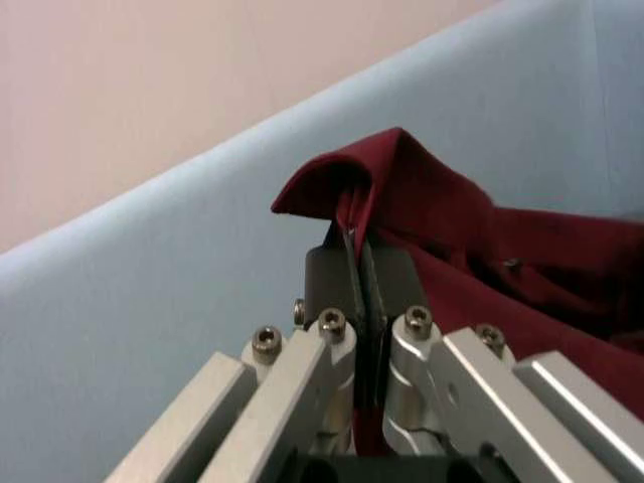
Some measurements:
<question>What's the z-distance of the point at (x=564, y=78) from the camera? Use cm. Tell me briefly.</question>
<answer>The point at (x=564, y=78) has a depth from the camera of 61.4 cm.</answer>
<question>Camera distance of the point at (x=147, y=375)? Use cm. Tell me briefly.</question>
<answer>The distance from the camera to the point at (x=147, y=375) is 54.5 cm.</answer>
<question>At what distance from the camera does the point at (x=353, y=94) appear? Use cm. Tell me briefly.</question>
<answer>The point at (x=353, y=94) is at a depth of 56.4 cm.</answer>
